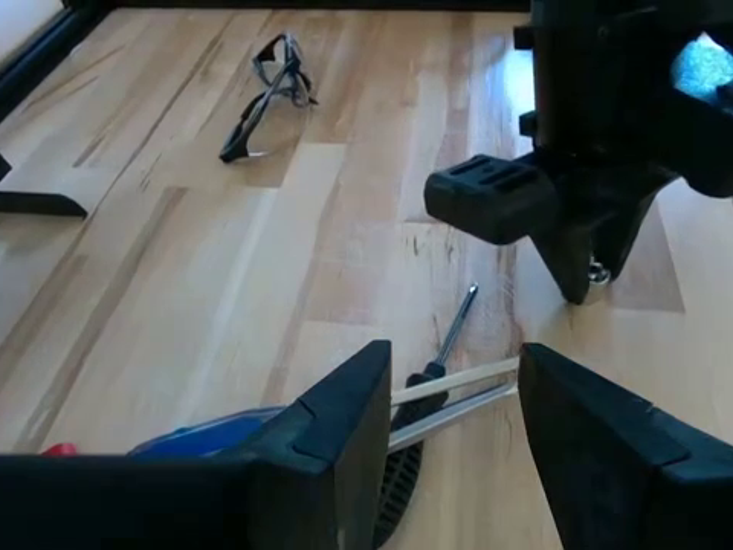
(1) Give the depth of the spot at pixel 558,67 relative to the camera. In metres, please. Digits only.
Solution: 0.203
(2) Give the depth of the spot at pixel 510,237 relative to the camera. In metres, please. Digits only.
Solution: 0.194
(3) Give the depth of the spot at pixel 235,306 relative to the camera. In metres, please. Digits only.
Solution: 0.303
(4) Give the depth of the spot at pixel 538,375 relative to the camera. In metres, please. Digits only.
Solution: 0.088
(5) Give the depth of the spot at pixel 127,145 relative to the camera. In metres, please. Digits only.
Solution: 0.413
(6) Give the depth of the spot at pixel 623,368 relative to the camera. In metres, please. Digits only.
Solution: 0.254
